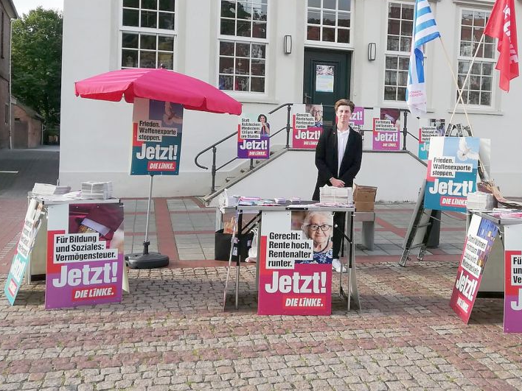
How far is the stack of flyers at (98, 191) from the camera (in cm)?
563.7
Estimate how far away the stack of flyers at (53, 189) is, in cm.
589.8
